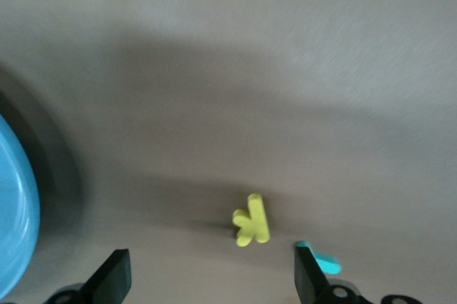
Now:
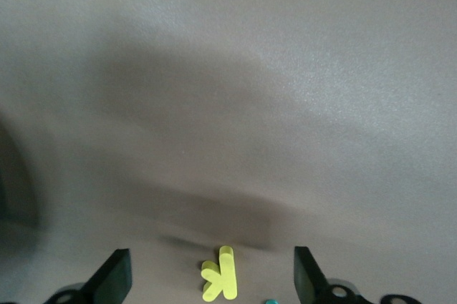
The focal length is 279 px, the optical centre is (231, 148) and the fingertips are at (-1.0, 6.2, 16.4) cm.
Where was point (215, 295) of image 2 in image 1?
[249, 239]
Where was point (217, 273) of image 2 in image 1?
[248, 219]
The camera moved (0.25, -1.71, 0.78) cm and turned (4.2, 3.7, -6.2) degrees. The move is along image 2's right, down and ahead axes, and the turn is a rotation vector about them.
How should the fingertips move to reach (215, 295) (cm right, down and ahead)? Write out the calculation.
Same point in image 1: (249, 239)
Lens distortion: small
Corrected for the turn = (249, 239) rotated by (-4.2, -3.7, 6.2) degrees = (220, 263)
Shift in y = 263 − 295 = -32 px
Pixels from centre = 263 − 148 = 115 px
Depth = (focal length × move down − pixels from centre × move ahead) / shift = (279 × (-1.71) − 115 × 0.78) / (-32) = (-477.09 − 89.7) / (-32) = -566.79 / (-32) = 17.7 cm
Right of the camera = (x − centre x) × depth / focal length = (215 − 231) × 17.7 / 279 = -1.0 cm
Down from the camera = (y − centre y) × depth / focal length = (295 − 148) × 17.7 / 279 = 9.3 cm
From the fingertips = (right, down, depth) − fingertips = (-1.0, 9.3, 17.7) − (-1.0, 6.2, 16.4) = (0.0, 3.1, 1.3) cm
Would closing now pinch that exact spot? no
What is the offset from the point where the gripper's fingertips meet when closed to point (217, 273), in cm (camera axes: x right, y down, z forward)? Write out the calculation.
Same point in image 1: (248, 219)
Lens distortion: small
Corrected for the turn = (248, 219) rotated by (-4.2, -3.7, 6.2) degrees = (221, 242)
Shift in y = 242 − 273 = -31 px
Pixels from centre = 242 − 148 = 94 px
Depth = (focal length × move down − pixels from centre × move ahead) / shift = (279 × (-1.71) − 94 × 0.78) / (-31) = (-477.09 − 73.32) / (-31) = -550.41 / (-31) = 17.8 cm
Right of the camera = (x − centre x) × depth / focal length = (217 − 231) × 17.8 / 279 = -0.9 cm
Down from the camera = (y − centre y) × depth / focal length = (273 − 148) × 17.8 / 279 = 8.0 cm
From the fingertips = (right, down, depth) − fingertips = (-0.9, 8.0, 17.8) − (-1.0, 6.2, 16.4) = (0.1, 1.8, 1.4) cm
Would closing now pinch that exact spot? no
